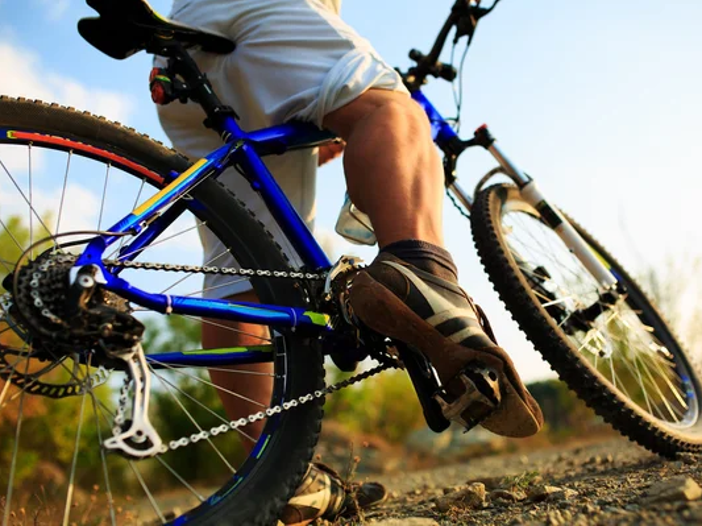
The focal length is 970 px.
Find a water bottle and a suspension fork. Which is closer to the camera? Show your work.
Water bottle: pixel (354, 224), depth: about 171.4 cm
Suspension fork: pixel (543, 211), depth: about 209.0 cm
Depths: 171.4 < 209.0
Closer to the camera: water bottle
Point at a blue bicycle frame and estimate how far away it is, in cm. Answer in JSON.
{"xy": [279, 210], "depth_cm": 153.6}
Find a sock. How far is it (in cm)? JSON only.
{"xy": [424, 257], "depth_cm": 137.8}
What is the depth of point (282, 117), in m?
1.582
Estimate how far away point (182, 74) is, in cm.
157.1
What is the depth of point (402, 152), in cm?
146.8
